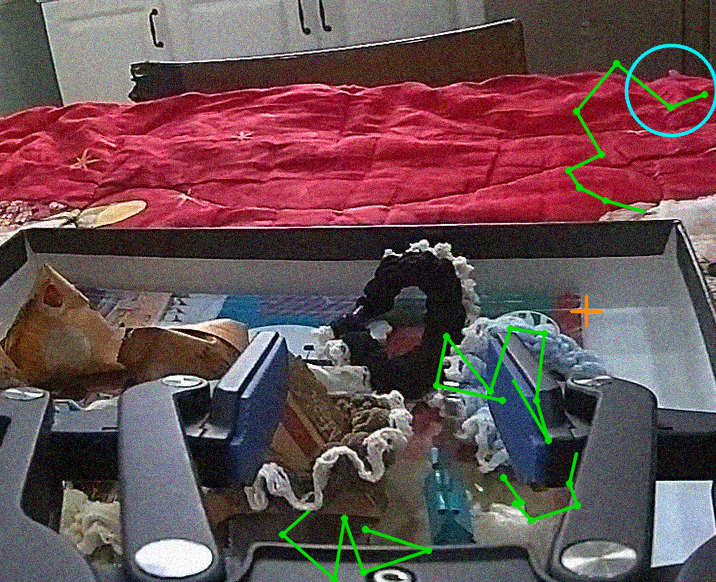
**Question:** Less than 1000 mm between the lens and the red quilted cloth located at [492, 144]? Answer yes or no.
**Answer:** Yes

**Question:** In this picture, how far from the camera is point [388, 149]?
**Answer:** Its depth is about 472 mm.

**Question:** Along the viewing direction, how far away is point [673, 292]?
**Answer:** 269 mm, roughly.

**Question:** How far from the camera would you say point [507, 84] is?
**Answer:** About 555 mm.

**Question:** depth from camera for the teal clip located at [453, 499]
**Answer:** The teal clip located at [453, 499] sits about 202 mm away.

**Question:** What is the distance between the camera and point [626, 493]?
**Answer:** Its depth is about 69 mm.

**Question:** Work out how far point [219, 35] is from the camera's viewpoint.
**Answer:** About 1845 mm from the camera.

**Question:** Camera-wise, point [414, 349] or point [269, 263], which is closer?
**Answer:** Point [414, 349] is nearer.

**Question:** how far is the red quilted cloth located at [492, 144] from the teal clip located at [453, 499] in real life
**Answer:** I'd say 309 mm.

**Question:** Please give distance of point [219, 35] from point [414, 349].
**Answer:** They're about 1777 mm apart.

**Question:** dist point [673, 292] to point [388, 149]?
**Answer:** Around 247 mm.

